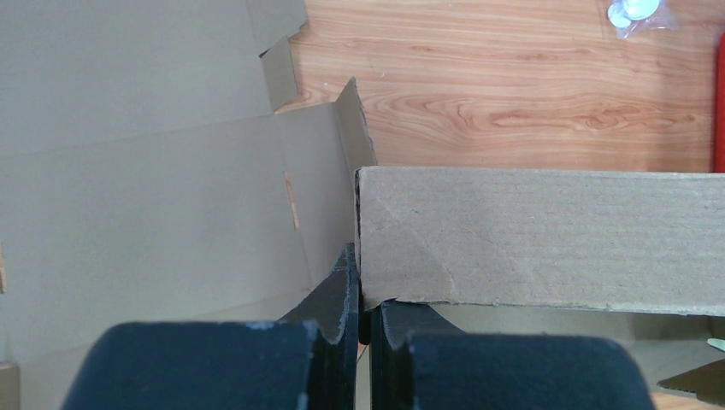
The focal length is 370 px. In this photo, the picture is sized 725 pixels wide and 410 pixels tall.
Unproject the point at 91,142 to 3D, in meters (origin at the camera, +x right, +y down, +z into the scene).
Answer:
(-0.260, -0.062, 0.342)

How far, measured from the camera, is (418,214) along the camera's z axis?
0.339 ft

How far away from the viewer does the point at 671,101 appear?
0.477 meters

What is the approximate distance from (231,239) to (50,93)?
21.4cm

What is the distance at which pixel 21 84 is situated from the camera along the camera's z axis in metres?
0.336

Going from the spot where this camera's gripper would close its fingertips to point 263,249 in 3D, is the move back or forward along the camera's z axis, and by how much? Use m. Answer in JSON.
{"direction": "forward", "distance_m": 0.211}

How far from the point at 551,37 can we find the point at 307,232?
1.259ft

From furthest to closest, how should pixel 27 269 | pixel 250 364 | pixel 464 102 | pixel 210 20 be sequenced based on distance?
pixel 464 102
pixel 210 20
pixel 27 269
pixel 250 364

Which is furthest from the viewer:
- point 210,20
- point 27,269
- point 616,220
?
point 210,20

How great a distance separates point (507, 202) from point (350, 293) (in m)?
0.050

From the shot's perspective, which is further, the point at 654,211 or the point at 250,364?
the point at 654,211

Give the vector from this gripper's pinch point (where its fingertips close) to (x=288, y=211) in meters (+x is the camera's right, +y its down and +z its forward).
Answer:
(-0.079, -0.014, 0.220)

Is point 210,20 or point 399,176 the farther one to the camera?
point 210,20

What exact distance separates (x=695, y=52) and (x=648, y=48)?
0.246ft

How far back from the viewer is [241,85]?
1.220 ft

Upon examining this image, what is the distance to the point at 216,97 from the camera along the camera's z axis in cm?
36.7

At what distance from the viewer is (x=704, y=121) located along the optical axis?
48.4 cm

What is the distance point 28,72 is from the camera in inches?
13.30

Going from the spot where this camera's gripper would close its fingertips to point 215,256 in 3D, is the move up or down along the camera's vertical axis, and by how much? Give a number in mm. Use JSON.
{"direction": "down", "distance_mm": 29}

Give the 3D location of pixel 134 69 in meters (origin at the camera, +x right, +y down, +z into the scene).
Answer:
(-0.228, -0.135, 0.355)

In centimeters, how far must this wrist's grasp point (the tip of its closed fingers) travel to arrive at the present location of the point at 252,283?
24.0

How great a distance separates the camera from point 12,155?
328 millimetres

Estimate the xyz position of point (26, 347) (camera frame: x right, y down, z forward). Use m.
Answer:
(-0.293, 0.119, 0.314)

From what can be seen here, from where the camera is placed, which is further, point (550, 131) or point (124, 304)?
point (550, 131)

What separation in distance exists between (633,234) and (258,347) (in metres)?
0.102

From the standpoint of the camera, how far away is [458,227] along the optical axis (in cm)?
10.0

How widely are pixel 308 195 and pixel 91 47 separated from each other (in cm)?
25.0
